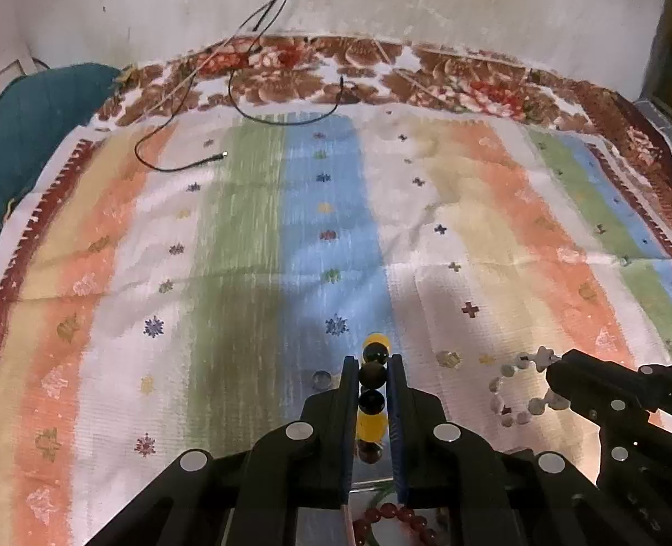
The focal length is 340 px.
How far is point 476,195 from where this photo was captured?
452mm

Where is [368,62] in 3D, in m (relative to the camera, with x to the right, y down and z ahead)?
(0.065, -0.510, 0.710)

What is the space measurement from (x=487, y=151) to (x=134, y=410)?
645mm

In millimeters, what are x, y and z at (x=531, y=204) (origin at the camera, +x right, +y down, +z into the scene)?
(304, -112, 464)

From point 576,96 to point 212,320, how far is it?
1.065 meters

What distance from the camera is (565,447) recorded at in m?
0.237

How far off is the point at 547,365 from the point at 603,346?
26.8 centimetres

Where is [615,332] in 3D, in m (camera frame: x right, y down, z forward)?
(0.352, 0.074, 0.320)

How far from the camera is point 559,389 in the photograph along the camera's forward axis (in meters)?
0.132

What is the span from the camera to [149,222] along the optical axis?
0.402 meters

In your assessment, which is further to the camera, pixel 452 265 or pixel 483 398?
pixel 452 265

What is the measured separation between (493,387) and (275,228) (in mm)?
297

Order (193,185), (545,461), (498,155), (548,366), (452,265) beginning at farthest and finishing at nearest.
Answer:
(498,155) → (193,185) → (452,265) → (548,366) → (545,461)

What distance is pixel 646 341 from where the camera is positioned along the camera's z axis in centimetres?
30.9

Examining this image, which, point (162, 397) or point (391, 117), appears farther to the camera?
point (391, 117)

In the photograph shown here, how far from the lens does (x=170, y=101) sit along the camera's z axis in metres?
0.610

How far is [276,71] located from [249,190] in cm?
43.3

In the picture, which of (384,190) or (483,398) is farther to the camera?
(384,190)

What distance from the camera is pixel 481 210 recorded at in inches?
16.97

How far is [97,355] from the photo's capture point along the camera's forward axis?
0.279 metres

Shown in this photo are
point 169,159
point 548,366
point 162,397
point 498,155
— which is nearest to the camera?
point 548,366

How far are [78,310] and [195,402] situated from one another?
0.641ft

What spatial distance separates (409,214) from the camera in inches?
16.83
